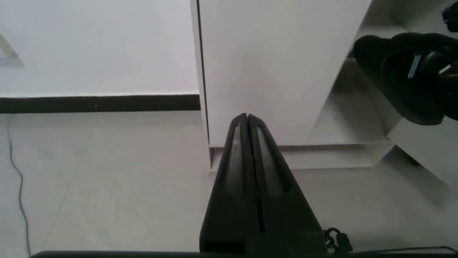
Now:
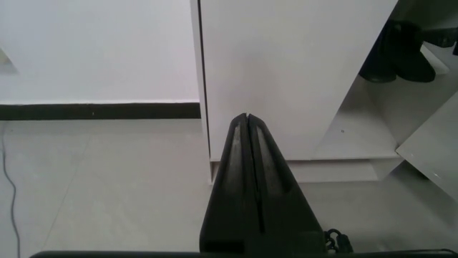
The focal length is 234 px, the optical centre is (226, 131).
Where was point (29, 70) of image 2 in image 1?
[35, 64]
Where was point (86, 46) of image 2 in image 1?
[90, 39]
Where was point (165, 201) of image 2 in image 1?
[167, 188]
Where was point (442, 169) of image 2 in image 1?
[429, 151]
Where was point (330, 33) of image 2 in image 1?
[319, 18]
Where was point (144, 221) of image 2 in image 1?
[147, 207]
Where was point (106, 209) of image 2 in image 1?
[110, 196]
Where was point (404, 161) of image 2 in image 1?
[395, 146]
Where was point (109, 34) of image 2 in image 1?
[111, 28]
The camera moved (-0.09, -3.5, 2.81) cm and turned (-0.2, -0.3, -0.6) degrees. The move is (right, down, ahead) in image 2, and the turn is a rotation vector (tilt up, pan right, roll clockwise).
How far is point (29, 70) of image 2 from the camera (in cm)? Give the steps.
In image 1: (35, 64)
Lens distortion: small
Without the rotation = (35, 64) rotated by (0.2, 0.3, 0.6) degrees = (38, 61)
Parallax in x = 38 - 29 = 9 px, too small to triangulate
Estimated depth ≈ 65.5 cm
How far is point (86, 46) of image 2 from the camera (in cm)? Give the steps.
In image 1: (90, 39)
Lens distortion: small
Without the rotation = (90, 39) rotated by (0.2, 0.3, 0.6) degrees = (92, 37)
Parallax in y = 37 - 46 = -9 px, too small to triangulate
Estimated depth ≈ 60.9 cm
